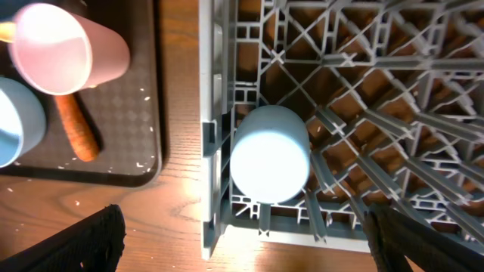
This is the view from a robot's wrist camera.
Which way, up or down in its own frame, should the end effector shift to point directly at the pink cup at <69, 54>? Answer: up
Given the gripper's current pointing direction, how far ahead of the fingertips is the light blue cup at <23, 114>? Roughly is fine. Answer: 204 millimetres
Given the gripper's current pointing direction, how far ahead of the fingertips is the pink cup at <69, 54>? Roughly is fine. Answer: 197 millimetres
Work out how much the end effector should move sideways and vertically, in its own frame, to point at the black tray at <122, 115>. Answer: left 153 millimetres; down 38 millimetres
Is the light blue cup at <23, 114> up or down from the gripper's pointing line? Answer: down
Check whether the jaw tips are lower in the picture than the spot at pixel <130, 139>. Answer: yes
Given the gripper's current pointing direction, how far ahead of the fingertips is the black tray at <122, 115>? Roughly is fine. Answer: 224 millimetres
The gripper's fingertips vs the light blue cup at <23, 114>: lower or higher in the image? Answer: lower
